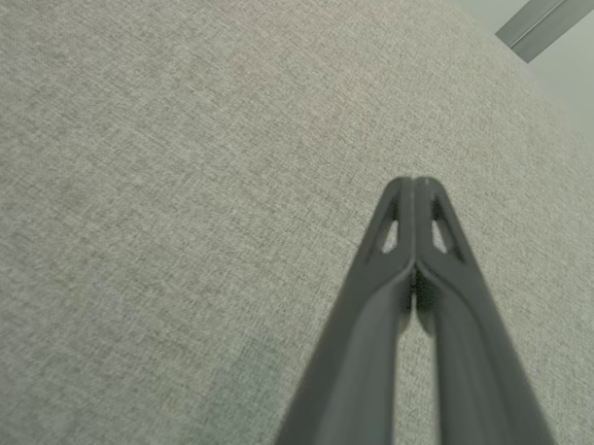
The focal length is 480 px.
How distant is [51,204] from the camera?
156 millimetres

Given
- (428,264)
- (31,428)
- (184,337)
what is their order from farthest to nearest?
(184,337) → (31,428) → (428,264)

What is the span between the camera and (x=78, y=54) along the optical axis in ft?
0.589

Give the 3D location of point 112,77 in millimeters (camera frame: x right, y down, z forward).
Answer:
(-65, -53, 181)

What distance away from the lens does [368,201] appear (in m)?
0.206

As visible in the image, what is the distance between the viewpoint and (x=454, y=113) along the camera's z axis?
0.871 ft

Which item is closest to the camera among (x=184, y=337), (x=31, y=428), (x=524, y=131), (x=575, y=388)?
(x=31, y=428)

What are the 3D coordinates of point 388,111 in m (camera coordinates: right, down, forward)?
(0.047, -0.058, 0.239)

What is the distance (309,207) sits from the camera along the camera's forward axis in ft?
0.630

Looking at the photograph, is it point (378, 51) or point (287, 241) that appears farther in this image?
point (378, 51)

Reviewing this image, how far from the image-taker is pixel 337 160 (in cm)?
20.8

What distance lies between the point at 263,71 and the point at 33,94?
8.6cm

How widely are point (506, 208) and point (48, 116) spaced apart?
210mm

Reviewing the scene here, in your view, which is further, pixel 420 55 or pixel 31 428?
pixel 420 55

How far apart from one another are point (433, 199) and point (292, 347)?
0.093m

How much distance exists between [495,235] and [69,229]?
18.2 centimetres

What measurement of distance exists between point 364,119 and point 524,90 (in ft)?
0.607

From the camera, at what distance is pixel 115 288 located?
154mm

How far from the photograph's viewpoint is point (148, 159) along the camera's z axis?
0.174 m

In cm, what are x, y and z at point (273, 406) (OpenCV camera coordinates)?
(-0.6, 5.6, 15.9)

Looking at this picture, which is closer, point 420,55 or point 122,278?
point 122,278

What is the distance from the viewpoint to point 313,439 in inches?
2.29

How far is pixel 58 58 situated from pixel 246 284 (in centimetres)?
10.1
